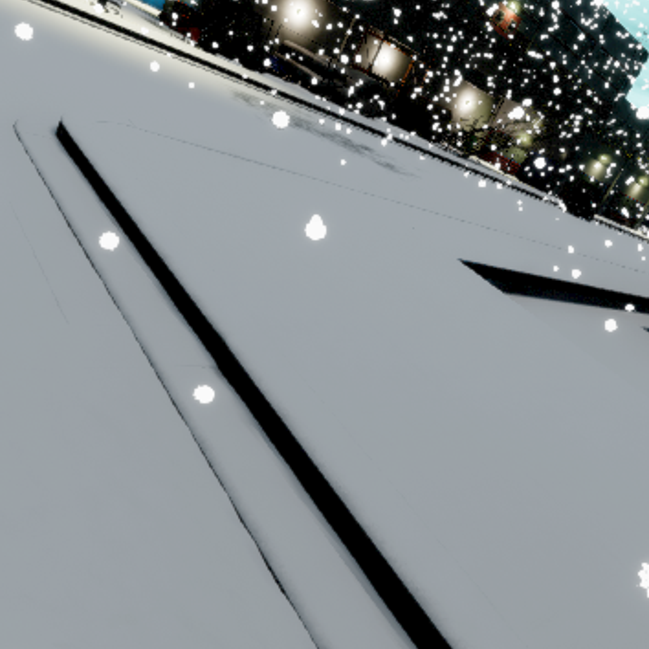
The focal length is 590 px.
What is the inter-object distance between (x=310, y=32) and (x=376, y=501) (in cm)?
3471

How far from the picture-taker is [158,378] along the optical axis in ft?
12.7

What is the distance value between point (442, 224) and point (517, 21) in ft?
122

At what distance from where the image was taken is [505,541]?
331 cm

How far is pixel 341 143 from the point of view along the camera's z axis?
17759 millimetres

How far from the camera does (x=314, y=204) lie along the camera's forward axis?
8373 mm

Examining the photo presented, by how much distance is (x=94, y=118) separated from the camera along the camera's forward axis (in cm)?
744

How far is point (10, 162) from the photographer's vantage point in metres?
5.94

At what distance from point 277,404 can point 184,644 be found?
4.56 ft

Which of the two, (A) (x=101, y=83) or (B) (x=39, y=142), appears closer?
(B) (x=39, y=142)

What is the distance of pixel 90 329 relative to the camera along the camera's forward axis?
403cm

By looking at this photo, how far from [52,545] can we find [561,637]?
2.34 metres

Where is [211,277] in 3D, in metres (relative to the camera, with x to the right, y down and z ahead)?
(-0.86, -0.39, 4.74)

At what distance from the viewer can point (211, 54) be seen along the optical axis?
23.5 m

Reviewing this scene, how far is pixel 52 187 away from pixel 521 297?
8102mm

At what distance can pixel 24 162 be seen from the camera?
6.09 meters

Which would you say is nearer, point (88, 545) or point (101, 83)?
point (88, 545)

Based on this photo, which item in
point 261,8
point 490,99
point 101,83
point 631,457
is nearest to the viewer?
point 631,457

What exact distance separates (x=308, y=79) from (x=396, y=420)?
93.0ft

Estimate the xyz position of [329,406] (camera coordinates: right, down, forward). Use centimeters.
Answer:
(5, 51, 383)

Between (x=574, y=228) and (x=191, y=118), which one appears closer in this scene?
(x=191, y=118)

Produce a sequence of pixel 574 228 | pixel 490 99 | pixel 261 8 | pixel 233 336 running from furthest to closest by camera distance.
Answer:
pixel 490 99 > pixel 261 8 > pixel 574 228 > pixel 233 336

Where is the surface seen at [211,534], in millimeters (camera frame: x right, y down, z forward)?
(-517, 987, 2969)
